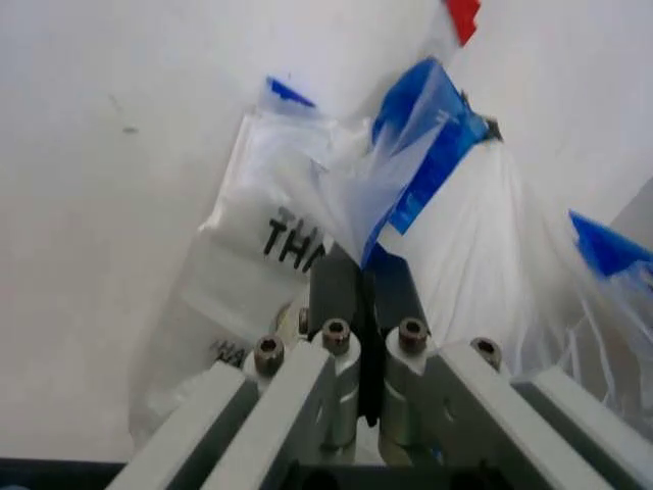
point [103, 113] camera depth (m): 0.278
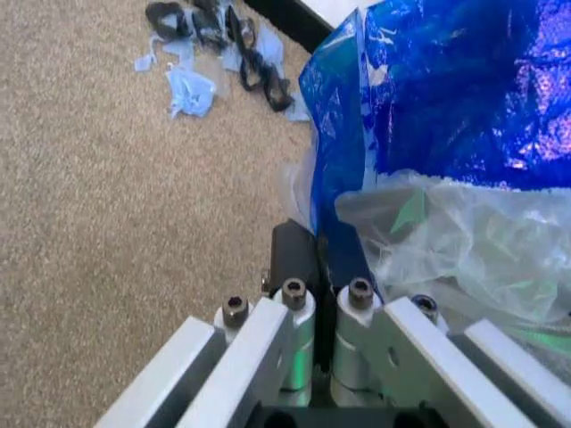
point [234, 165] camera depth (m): 0.361
